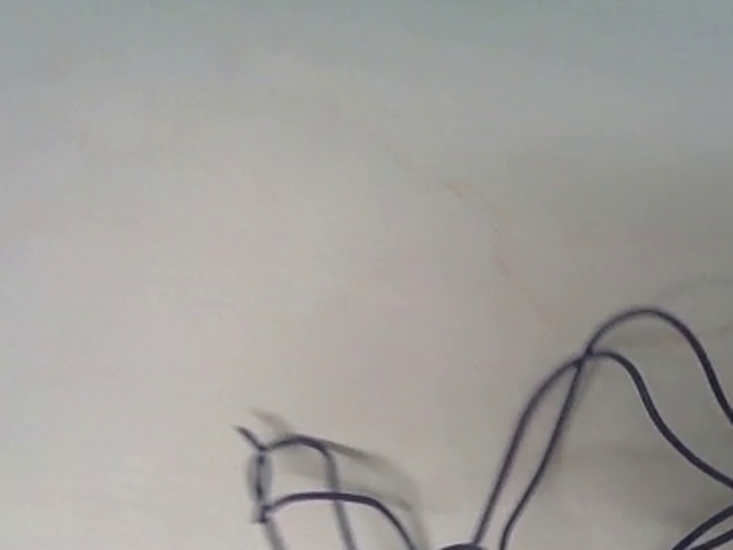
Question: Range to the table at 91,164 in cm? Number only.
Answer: 25.8

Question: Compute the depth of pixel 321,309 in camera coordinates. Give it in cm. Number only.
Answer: 21.8

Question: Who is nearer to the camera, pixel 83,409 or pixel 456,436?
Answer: pixel 456,436

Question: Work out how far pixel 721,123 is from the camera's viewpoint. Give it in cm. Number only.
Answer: 19.2

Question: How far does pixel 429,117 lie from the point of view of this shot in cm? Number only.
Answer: 22.0

